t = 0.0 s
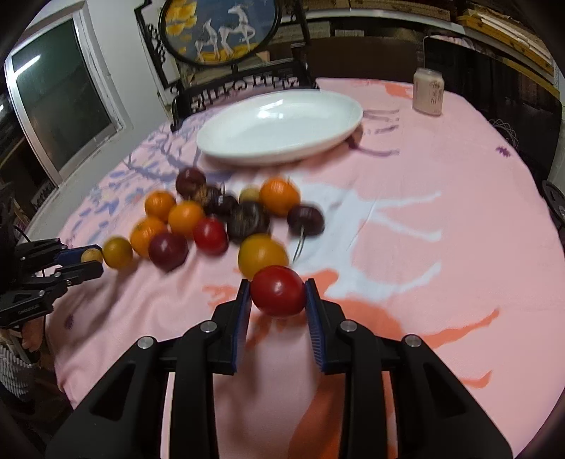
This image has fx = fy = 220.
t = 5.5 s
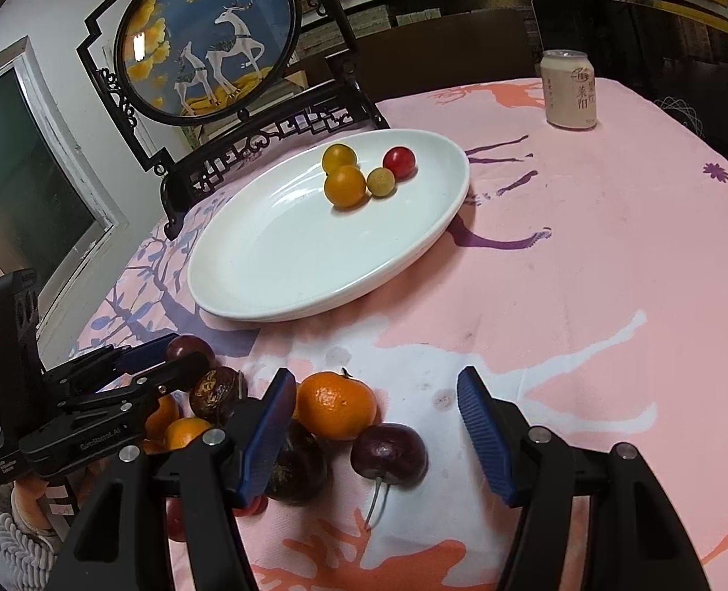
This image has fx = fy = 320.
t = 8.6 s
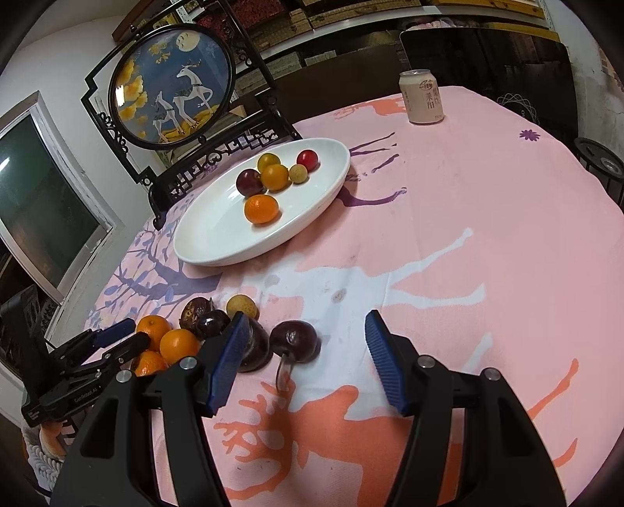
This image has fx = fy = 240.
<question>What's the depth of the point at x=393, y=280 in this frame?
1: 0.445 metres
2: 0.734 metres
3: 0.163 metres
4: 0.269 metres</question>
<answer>3</answer>
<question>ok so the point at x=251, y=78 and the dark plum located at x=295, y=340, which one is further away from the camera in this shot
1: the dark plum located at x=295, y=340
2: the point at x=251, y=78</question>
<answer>2</answer>
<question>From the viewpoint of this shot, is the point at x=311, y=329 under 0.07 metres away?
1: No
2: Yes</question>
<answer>1</answer>
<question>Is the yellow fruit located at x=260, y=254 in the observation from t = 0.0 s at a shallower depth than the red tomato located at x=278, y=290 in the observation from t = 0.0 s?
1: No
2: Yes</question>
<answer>1</answer>
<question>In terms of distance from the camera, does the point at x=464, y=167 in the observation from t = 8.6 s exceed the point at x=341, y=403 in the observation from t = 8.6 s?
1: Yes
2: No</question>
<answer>1</answer>
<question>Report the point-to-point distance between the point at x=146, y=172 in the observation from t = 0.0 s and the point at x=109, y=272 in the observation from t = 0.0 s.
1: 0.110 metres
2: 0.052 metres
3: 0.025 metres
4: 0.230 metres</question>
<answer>4</answer>
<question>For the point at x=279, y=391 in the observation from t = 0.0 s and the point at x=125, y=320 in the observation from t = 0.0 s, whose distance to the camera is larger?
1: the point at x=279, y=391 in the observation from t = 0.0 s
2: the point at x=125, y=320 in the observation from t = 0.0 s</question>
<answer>2</answer>
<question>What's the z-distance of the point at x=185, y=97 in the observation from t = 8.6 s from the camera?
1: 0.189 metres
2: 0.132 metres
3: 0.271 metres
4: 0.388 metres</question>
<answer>4</answer>
